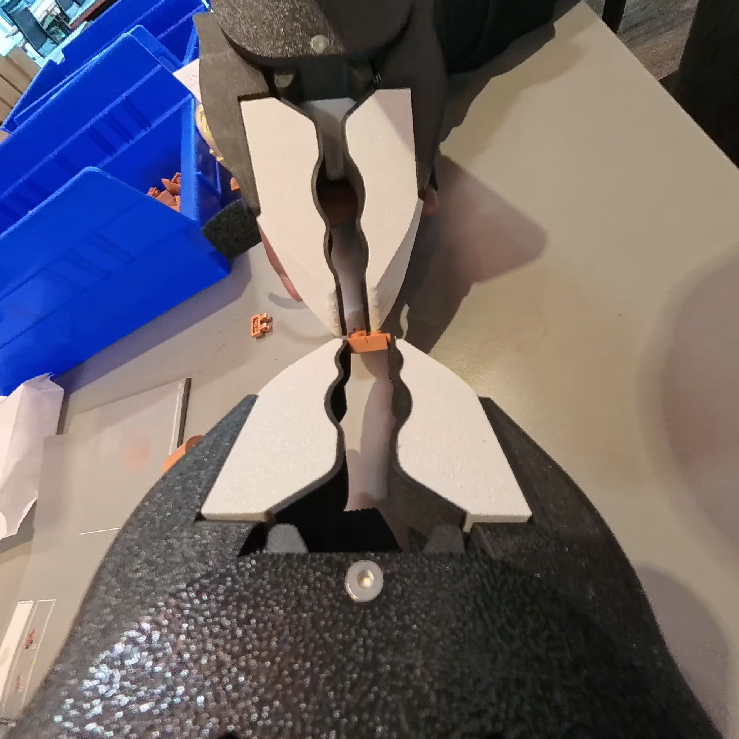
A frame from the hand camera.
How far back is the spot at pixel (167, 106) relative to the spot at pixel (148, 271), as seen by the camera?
Approximately 2.8 in
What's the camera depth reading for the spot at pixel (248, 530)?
Approximately 2.4 in
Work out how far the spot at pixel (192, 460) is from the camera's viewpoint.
Approximately 2.9 in
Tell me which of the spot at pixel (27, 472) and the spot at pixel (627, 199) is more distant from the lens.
The spot at pixel (27, 472)
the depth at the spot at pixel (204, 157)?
Approximately 10.5 in
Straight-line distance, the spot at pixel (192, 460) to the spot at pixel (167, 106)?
Approximately 15.2 in
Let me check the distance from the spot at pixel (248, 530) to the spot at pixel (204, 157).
Approximately 12.6 in
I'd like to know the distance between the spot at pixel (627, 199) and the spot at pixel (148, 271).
Approximately 11.8 in
